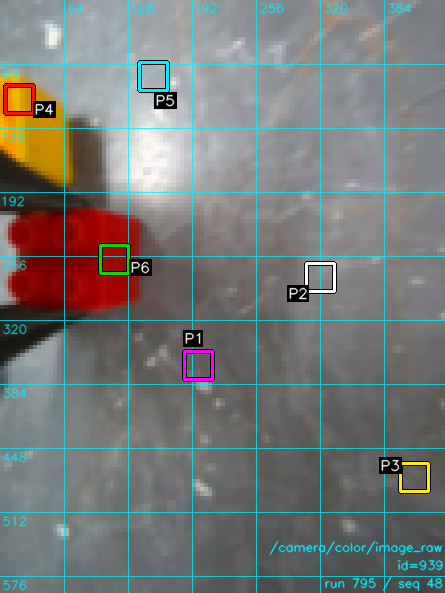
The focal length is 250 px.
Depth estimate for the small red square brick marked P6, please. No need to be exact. 3 inches
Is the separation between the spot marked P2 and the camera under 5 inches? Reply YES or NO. YES
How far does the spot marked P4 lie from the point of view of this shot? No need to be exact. 3 inches
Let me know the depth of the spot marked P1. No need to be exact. 4 inches
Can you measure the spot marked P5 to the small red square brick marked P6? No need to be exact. 3 inches
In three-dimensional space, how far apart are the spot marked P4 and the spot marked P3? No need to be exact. 6 inches
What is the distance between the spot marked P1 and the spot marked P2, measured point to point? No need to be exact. 2 inches
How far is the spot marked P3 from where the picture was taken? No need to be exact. 3 inches
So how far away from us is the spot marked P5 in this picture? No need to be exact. 3 inches
